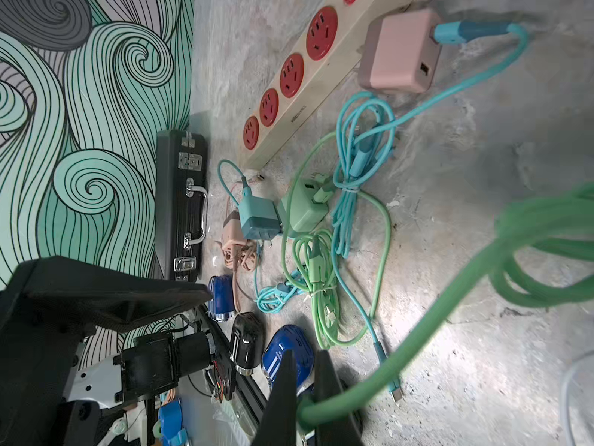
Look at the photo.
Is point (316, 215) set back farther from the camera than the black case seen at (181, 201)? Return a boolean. False
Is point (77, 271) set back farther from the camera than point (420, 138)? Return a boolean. False
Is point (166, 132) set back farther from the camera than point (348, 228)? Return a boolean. True
